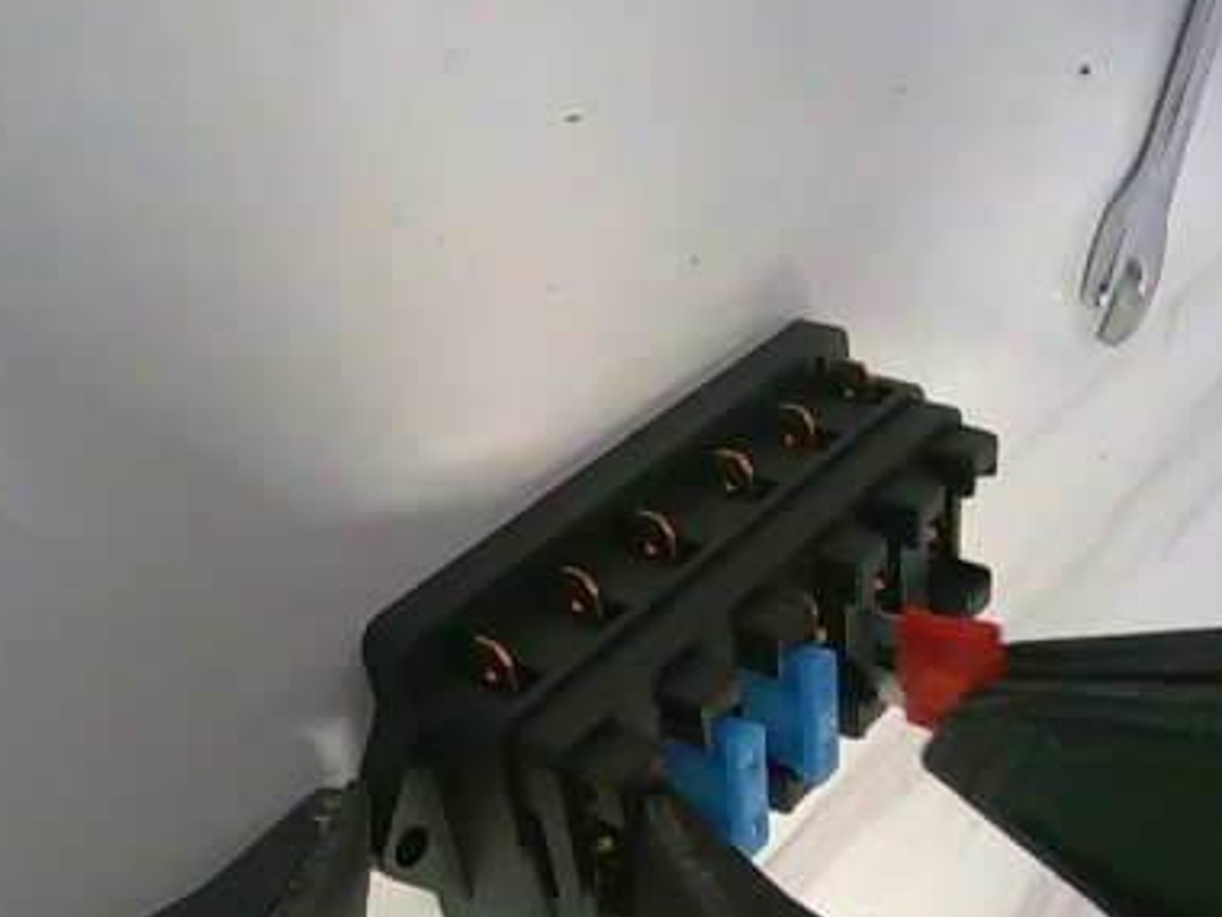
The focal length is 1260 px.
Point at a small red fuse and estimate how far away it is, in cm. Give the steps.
Pixel: (950, 657)
Edges: (898, 667), (1004, 667)
Size in the image = 1004 - 898 = 106 px
Real size: about 1.3 cm
Distance from the camera = focal length * real size / size in the image = 1260 * 1.3 / 106 = 15.5 cm
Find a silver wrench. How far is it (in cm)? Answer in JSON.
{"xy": [1127, 252], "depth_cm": 26.9}
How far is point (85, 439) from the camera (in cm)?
11.5
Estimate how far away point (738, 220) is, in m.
0.174
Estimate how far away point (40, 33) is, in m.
0.101
